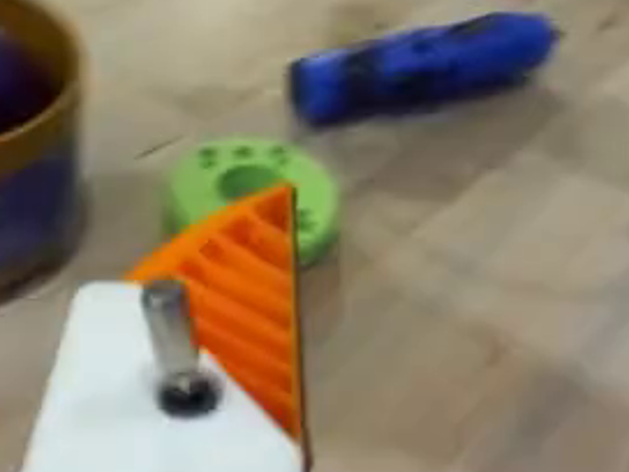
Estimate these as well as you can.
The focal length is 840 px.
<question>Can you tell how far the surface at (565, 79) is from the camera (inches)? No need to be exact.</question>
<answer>24 in</answer>
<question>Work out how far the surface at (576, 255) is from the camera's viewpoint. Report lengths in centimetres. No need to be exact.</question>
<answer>46 cm</answer>
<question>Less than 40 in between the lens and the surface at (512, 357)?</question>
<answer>Yes</answer>
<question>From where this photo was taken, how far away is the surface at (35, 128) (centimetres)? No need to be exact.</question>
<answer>32 cm</answer>
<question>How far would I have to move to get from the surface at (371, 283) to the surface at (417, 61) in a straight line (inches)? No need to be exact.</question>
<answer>6 in</answer>
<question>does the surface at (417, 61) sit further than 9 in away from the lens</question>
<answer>Yes</answer>
